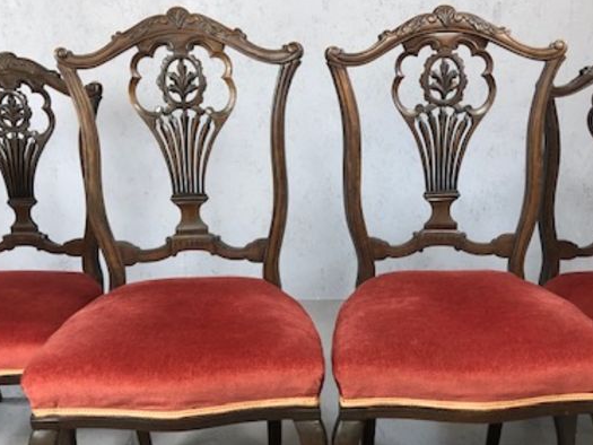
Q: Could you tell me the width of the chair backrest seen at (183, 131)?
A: 0.4 meters
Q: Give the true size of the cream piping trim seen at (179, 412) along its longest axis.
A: 0.4 meters
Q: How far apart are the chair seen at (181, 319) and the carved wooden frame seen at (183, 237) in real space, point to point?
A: 0.3 meters
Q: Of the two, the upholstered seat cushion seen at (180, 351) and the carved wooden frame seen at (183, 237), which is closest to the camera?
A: The upholstered seat cushion
